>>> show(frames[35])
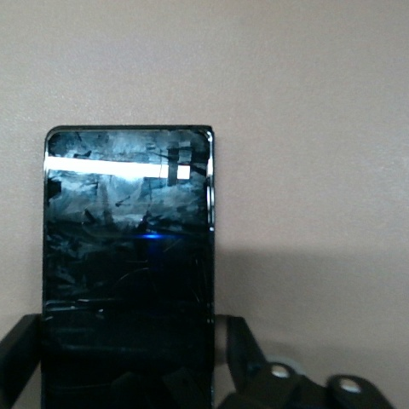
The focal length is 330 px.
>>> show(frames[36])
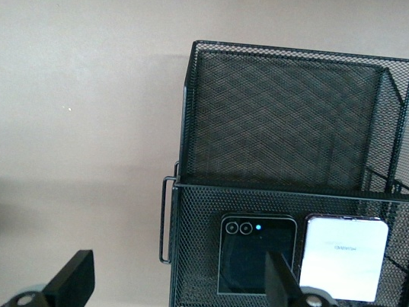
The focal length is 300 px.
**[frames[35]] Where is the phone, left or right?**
left

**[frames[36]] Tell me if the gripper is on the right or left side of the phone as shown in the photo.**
left

